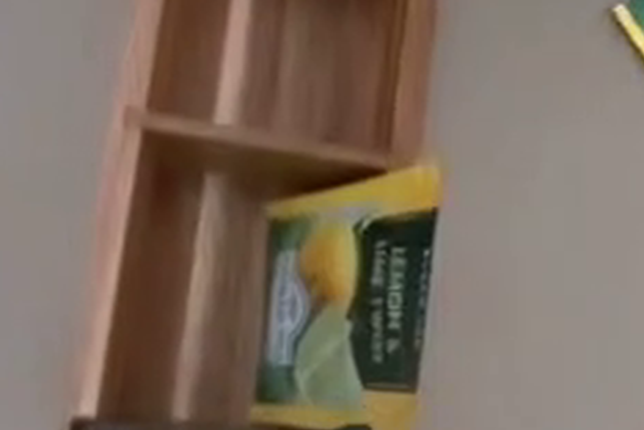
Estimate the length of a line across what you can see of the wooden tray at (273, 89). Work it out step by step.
True size ≈ 7.7 cm
Edges: (117, 109), (416, 151)
Apparent size = sqrt((416 - 117)^2 + (151 - 109)^2) = 302 px
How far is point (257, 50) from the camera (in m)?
0.273
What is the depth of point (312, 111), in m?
0.275
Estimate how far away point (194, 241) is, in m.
0.264
